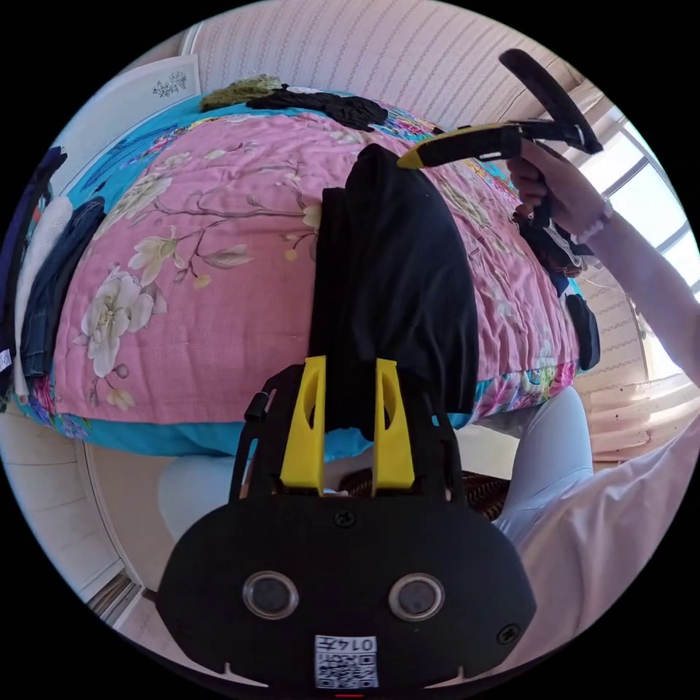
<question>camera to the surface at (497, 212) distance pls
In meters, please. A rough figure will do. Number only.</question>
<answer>0.48</answer>
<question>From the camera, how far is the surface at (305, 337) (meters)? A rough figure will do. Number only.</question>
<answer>0.20</answer>
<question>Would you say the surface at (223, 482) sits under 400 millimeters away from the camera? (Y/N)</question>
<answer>Y</answer>
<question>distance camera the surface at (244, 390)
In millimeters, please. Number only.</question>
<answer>178</answer>
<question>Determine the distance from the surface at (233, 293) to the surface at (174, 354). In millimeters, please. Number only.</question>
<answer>86</answer>
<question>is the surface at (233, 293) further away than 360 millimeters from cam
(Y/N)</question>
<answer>N</answer>
